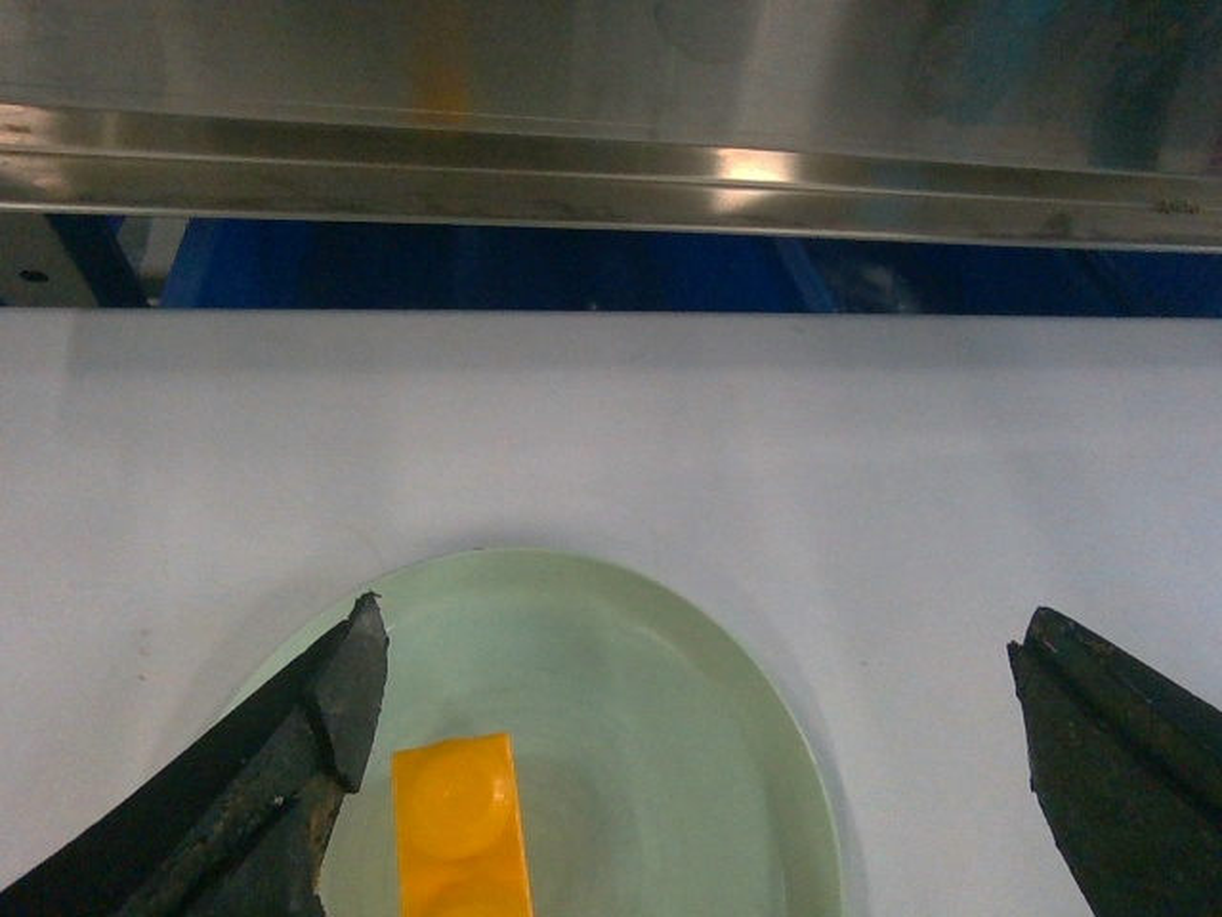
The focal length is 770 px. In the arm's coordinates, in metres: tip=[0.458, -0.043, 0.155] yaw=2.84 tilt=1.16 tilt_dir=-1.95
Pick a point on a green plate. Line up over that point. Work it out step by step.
Green plate: pixel (676, 801)
Where the gripper would land: (580, 857)
Error right in the image ≈ 0.029 m
Error up in the image ≈ 0.015 m
Image right, in the arm's axes = (cos(yaw), sin(yaw)) = (cos(2.84), sin(2.84)) = (-0.955, 0.297)
Image up, in the arm's axes = (-sin(yaw), cos(yaw)) = (-0.297, -0.955)
Move = error right * image right + error up * image up = 0.029 * (-0.955, 0.297) + 0.015 * (-0.297, -0.955) = (-0.032, -0.006) m
New position = tip + move = (0.458, -0.043) + (-0.032, -0.006) = (0.426, -0.049) m
Distance to move = sqrt((-0.032)^2 + (-0.006)^2) = 0.033 m
Already lined up (within 0.02 m)? 0.033 >= 0.02, so no
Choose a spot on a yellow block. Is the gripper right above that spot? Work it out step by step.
Yellow block: pixel (455, 788)
Where the gripper would land: (580, 857)
Error right in the image ≈ -0.035 m
Error up in the image ≈ 0.004 m
Image right, in the arm's axes = (cos(yaw), sin(yaw)) = (cos(2.84), sin(2.84)) = (-0.955, 0.297)
Image up, in the arm's axes = (-sin(yaw), cos(yaw)) = (-0.297, -0.955)
Move = error right * image right + error up * image up = -0.035 * (-0.955, 0.297) + 0.004 * (-0.297, -0.955) = (0.032, -0.014) m
New position = tip + move = (0.458, -0.043) + (0.032, -0.014) = (0.490, -0.057) m
Distance to move = sqrt(0.032^2 + (-0.014)^2) = 0.035 m
Lined up (within 0.02 m)? 0.035 >= 0.02, so no
